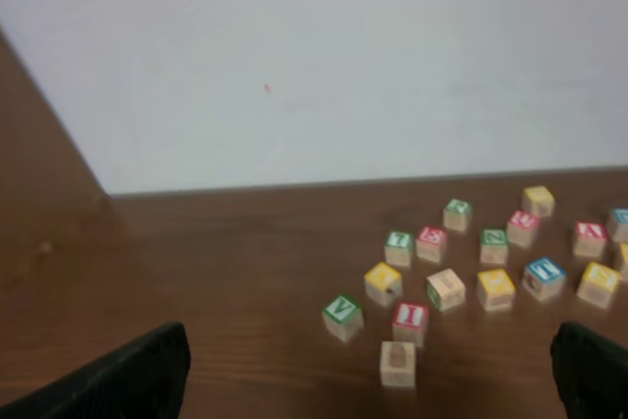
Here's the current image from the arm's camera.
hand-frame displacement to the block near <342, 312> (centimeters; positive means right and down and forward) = [-2.5, 19.4, 23.3]
